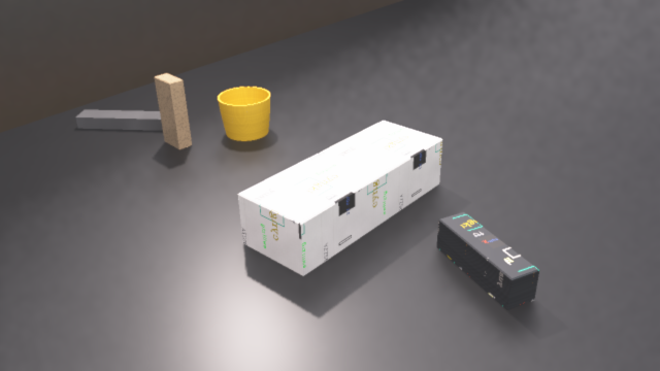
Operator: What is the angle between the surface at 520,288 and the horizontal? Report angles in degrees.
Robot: Roughly 90 degrees
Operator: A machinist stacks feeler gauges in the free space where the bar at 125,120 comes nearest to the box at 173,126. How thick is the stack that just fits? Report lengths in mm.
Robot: Roughly 17 mm
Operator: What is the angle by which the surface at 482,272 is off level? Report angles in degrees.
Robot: Roughly 90 degrees
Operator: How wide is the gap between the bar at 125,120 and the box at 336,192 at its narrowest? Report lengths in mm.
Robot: Roughly 210 mm
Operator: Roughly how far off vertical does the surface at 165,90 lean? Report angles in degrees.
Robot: Roughly 1 degree
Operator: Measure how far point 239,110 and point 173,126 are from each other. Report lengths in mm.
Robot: Roughly 65 mm
